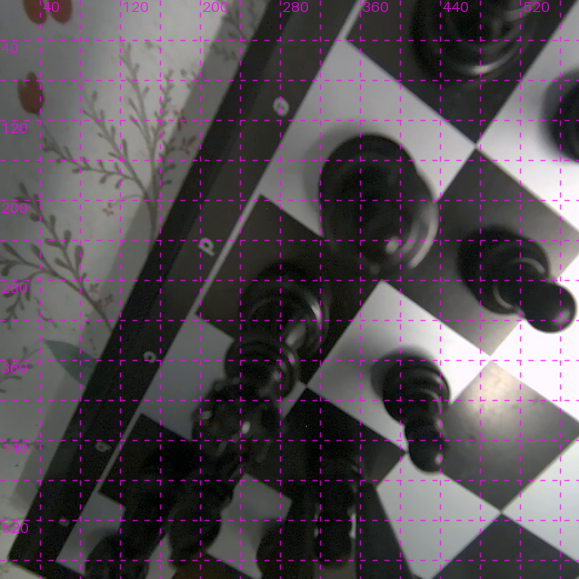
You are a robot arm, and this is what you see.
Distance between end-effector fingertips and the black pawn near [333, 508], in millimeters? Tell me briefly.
It's 5 mm.
